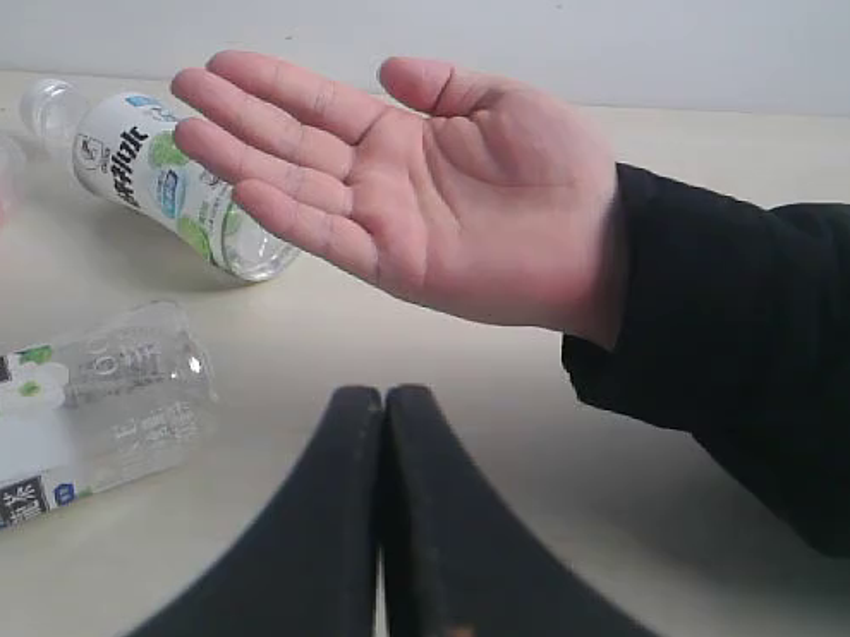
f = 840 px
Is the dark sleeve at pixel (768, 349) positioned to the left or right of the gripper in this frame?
right
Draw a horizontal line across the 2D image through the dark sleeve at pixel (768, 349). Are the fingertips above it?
no
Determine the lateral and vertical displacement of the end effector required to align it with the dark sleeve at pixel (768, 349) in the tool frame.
right: 110 mm, down: 47 mm
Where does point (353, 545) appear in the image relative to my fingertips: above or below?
below
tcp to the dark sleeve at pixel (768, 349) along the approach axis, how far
around 110 mm
